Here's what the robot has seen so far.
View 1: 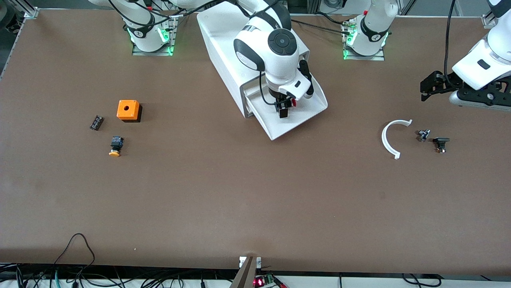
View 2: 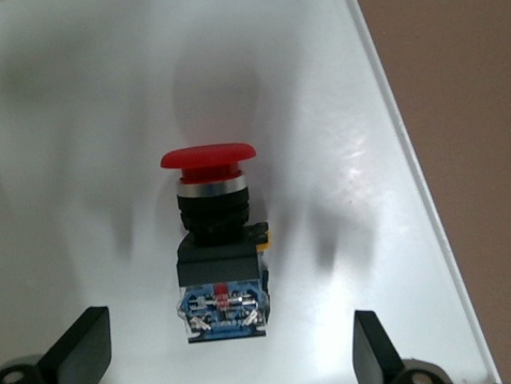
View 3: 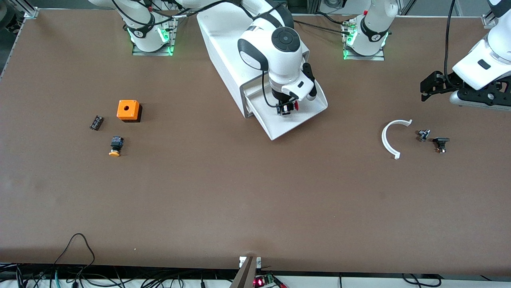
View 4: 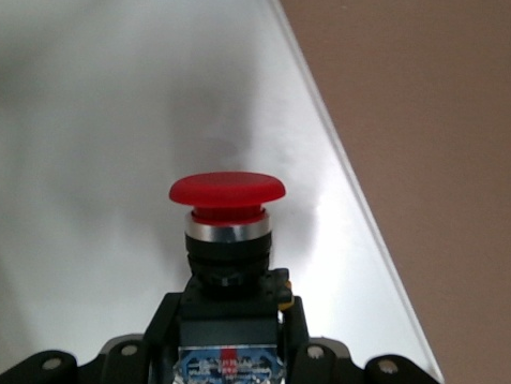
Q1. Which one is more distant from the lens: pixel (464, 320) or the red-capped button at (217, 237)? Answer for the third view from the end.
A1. Pixel (464, 320).

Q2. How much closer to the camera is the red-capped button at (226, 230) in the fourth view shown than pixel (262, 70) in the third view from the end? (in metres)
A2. 0.057 m.

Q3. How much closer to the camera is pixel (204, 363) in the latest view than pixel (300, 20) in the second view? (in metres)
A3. 0.054 m.

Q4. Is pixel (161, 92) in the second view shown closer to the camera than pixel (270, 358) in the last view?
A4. No.

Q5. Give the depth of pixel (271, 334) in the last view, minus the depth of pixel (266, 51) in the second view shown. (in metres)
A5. -0.058 m.

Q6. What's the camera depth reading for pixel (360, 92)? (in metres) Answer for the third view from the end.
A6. 0.200 m.

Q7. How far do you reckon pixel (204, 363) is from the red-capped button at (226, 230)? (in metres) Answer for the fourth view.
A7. 0.044 m.

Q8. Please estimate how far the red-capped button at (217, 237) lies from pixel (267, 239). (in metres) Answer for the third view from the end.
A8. 0.023 m.

